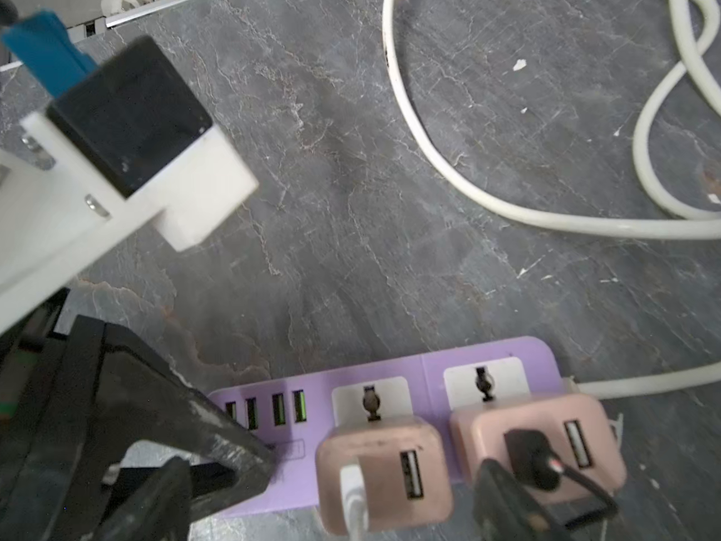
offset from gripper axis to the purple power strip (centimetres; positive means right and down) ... -1.9, 5.9
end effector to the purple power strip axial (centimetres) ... 3.5
